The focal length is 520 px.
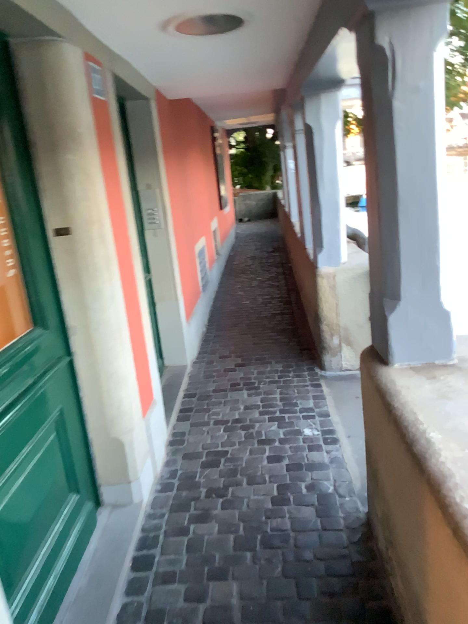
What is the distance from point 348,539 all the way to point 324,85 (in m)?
2.46

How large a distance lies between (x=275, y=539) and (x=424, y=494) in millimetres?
1046

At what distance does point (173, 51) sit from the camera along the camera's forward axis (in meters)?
2.59

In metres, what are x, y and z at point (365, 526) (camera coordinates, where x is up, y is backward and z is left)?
(-0.89, -2.08, -0.53)

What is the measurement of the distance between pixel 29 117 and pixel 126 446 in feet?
4.60

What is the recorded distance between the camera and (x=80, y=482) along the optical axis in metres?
2.10

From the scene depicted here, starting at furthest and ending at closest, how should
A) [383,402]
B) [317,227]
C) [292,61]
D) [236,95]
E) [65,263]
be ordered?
[236,95] → [317,227] → [292,61] → [65,263] → [383,402]

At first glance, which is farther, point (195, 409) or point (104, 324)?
point (195, 409)

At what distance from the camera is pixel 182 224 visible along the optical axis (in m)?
4.18

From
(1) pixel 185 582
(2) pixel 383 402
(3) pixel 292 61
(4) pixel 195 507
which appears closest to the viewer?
(2) pixel 383 402

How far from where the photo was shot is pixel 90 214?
2.05m

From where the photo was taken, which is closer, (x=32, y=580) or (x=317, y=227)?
(x=32, y=580)

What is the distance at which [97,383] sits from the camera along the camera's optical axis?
2203 mm

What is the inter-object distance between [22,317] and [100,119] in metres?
0.92

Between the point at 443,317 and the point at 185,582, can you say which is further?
the point at 185,582

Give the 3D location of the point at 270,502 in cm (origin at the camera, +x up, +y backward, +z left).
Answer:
(-87, -228, -17)

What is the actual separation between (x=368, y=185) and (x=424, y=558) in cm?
109

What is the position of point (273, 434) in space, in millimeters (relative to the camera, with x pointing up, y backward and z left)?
(-720, -2887, -224)

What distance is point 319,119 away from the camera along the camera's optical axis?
3.27 m

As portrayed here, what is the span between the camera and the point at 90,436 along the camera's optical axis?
2238 mm

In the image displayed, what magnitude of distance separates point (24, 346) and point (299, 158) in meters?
2.33

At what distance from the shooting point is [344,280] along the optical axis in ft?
11.8

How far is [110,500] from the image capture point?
7.46 ft
